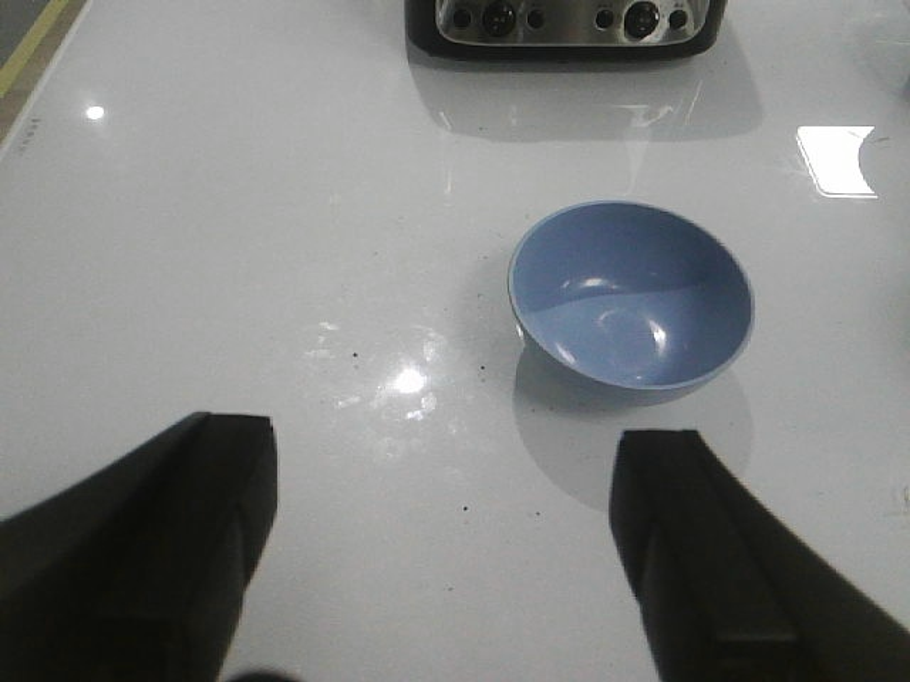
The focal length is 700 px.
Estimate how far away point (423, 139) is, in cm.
54.9
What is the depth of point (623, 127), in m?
0.56
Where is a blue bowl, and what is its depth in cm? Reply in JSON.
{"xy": [627, 294], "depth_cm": 45.0}
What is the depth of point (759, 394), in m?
0.41
